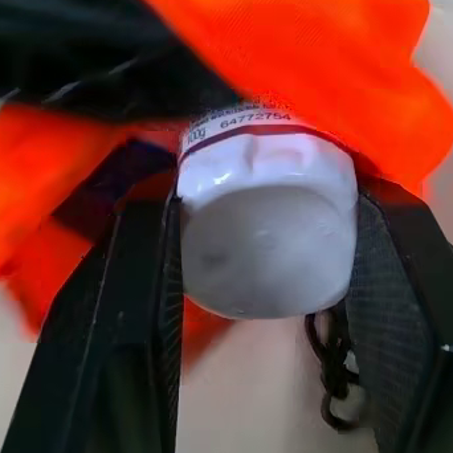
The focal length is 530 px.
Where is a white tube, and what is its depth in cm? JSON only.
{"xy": [266, 225], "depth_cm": 8.0}
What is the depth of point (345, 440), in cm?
11.6
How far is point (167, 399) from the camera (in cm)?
6.4
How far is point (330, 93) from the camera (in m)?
0.083
